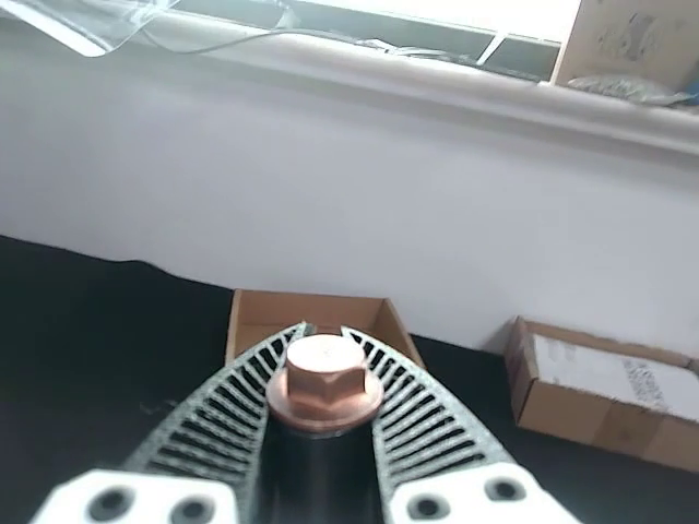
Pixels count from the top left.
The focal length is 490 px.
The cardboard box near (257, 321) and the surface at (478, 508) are 0.424 m apart.
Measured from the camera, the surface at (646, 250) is 0.465 m away.
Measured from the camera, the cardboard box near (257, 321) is 0.481 m away.
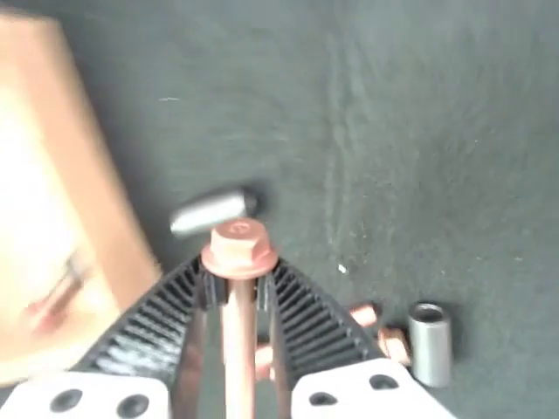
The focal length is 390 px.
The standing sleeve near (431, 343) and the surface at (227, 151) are 0.135 m apart.
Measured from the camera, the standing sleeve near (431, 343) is 0.191 m away.
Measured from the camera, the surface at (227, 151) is 0.191 m away.
